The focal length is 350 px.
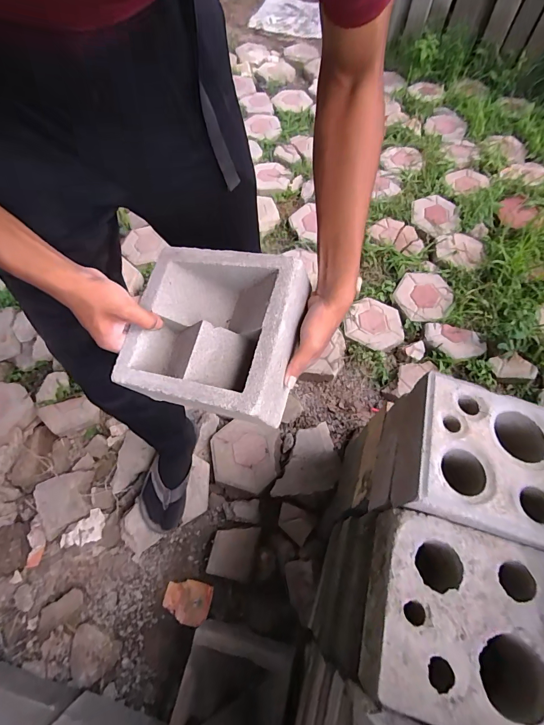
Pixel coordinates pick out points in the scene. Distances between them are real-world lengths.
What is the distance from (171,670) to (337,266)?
36.06 inches

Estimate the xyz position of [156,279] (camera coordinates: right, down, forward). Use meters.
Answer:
(-0.154, -0.111, 0.464)

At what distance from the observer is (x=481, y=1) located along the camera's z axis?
1.62 m

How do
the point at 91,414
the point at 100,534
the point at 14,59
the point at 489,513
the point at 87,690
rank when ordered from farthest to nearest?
1. the point at 91,414
2. the point at 100,534
3. the point at 87,690
4. the point at 489,513
5. the point at 14,59

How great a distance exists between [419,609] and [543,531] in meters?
0.18

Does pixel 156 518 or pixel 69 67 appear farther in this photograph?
pixel 156 518

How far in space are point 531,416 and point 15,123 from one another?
747 mm

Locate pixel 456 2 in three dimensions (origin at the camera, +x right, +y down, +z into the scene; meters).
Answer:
(0.881, -1.717, 1.654)

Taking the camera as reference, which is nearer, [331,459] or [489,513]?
[489,513]

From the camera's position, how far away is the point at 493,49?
5.497ft

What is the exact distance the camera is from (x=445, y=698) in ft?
1.17

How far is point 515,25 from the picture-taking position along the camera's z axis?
1601mm

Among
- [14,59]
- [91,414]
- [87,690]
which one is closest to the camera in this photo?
[14,59]

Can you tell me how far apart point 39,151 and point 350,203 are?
358 mm

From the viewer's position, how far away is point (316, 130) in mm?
404

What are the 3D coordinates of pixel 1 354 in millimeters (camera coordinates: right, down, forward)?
(-883, -26, 1133)

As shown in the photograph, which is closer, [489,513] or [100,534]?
[489,513]

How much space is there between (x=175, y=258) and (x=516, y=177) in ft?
5.38

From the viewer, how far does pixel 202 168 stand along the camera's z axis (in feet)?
1.66

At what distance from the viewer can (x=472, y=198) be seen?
1397 millimetres

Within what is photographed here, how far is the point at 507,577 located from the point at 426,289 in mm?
1015

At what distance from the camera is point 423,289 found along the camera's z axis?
48.99 inches

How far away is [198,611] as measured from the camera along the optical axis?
808mm
